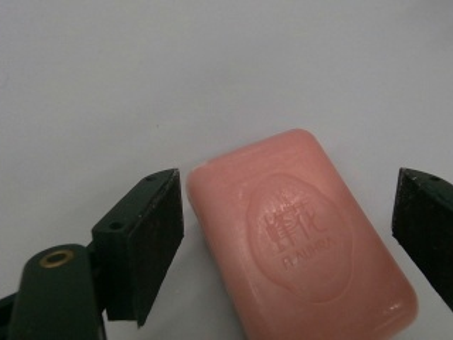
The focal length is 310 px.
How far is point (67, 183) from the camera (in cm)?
13.1
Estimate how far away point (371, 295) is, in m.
0.09
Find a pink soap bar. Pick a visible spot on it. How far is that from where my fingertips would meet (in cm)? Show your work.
Where the fingertips would meet: at (282, 190), depth ≈ 11.4 cm
Pink soap bar: at (317, 285), depth ≈ 9.1 cm
Forward = object depth - fingertip depth = 9.1 - 11.4 = -2.3 cm
Right of the fingertips ≈ 0.9 cm
Down from the fingertips ≈ 2.7 cm
Total distance = sqrt(forward^2 + right^2 + down^2) = sqrt((-2.3)^2 + 0.9^2 + 2.7^2) = 3.7 cm
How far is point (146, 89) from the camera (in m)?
0.16
